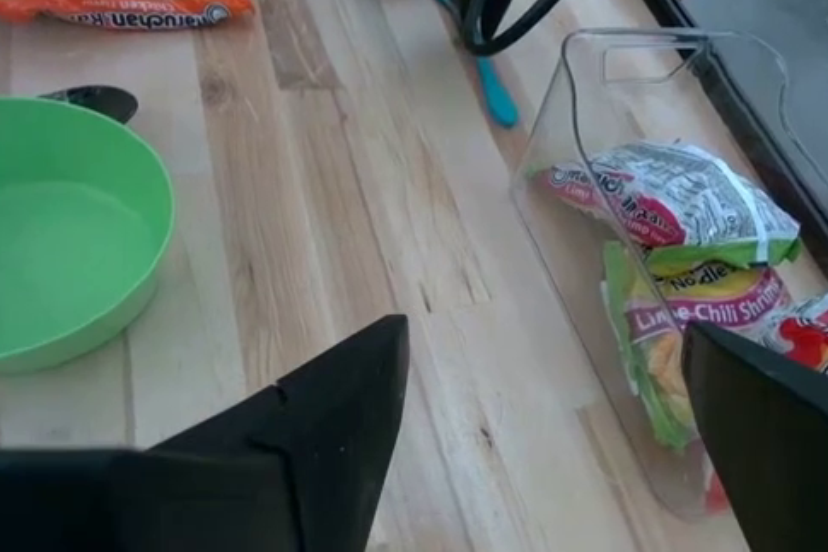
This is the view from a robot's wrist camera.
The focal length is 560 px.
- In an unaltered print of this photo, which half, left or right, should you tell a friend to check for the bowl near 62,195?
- left
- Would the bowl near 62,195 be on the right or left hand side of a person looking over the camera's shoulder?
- left
